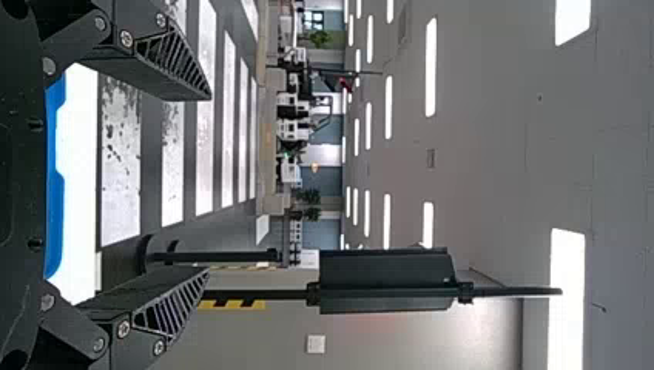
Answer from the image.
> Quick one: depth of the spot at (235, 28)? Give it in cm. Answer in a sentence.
The range from the camera to the spot at (235, 28) is 468.1 centimetres.
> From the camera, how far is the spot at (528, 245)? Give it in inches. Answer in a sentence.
Looking through the camera, the spot at (528, 245) is about 95.4 inches away.
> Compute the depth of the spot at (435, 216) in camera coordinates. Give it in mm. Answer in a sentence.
Along the camera's viewing axis, the spot at (435, 216) is 4280 millimetres out.
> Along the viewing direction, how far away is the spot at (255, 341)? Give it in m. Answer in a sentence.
The distance from the camera to the spot at (255, 341) is 2.374 metres.
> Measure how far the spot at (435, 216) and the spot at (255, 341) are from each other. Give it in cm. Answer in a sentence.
The 3D distance between the spot at (435, 216) and the spot at (255, 341) comes to 278.6 centimetres.
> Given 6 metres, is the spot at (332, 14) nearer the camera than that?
No.
